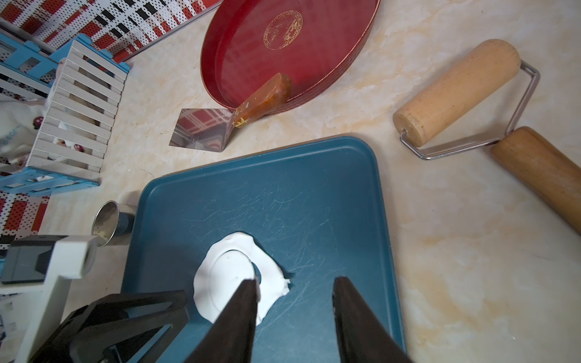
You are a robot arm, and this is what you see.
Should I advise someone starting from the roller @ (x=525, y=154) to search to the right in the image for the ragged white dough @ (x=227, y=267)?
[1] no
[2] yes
1

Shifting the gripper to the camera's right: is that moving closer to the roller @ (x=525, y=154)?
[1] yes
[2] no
1

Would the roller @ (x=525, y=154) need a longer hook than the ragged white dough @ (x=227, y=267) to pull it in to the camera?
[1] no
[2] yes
1

